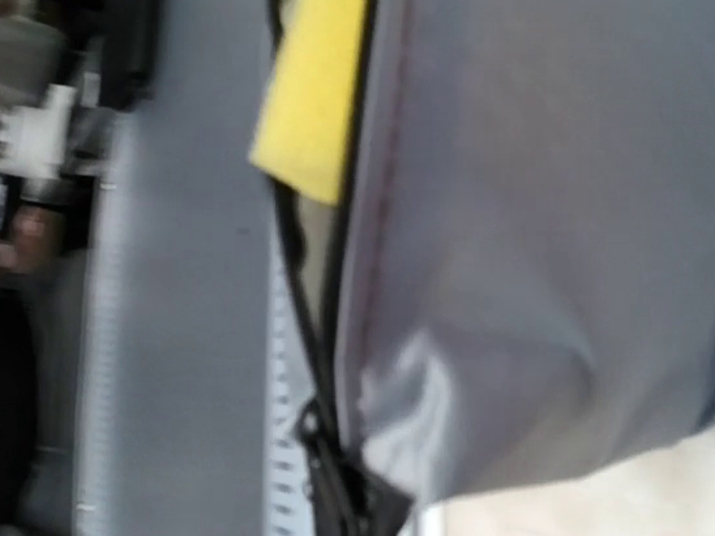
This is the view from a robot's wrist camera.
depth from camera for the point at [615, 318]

Depth: 8.9 centimeters.

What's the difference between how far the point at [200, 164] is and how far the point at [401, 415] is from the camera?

It's 39.4 centimeters farther away.

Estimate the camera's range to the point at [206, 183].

Maybe 45.6 centimeters.

